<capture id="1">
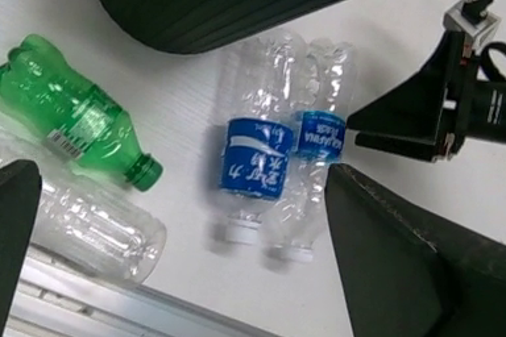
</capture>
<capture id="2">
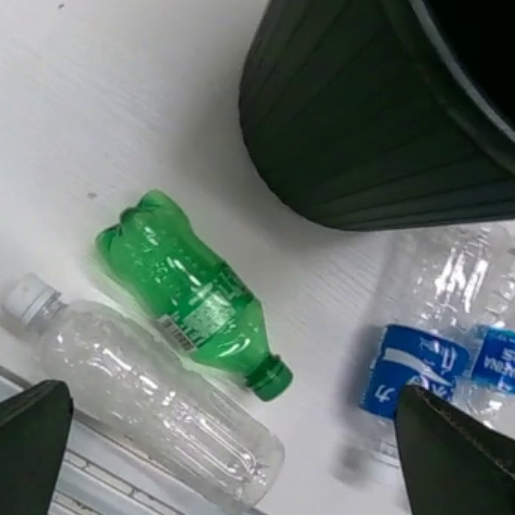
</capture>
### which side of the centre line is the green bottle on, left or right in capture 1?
Left.

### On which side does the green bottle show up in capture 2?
Left.

